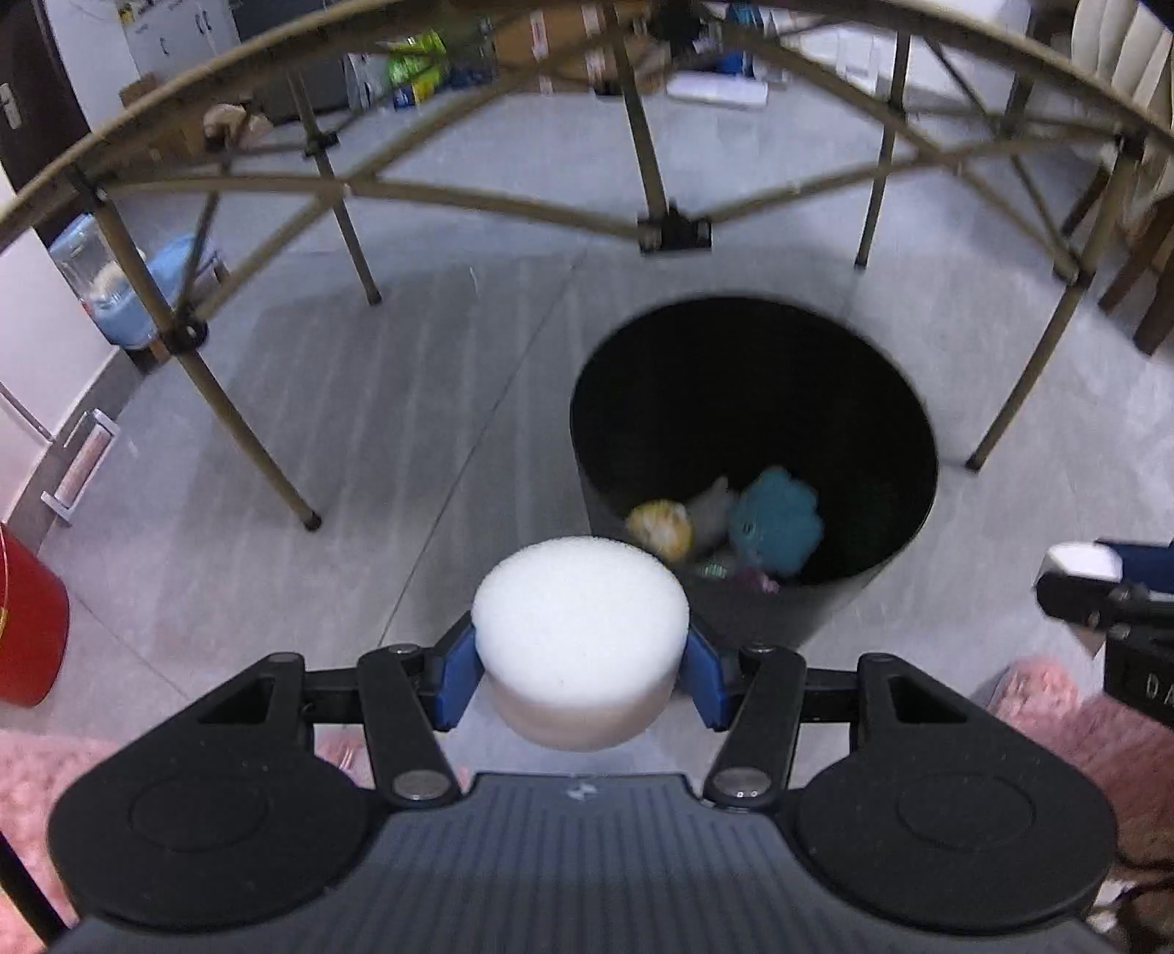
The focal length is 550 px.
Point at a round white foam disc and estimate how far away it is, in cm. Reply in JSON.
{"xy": [579, 638], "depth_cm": 12.2}
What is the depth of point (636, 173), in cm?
102.5
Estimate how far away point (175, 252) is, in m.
0.871
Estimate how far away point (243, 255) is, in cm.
103.1
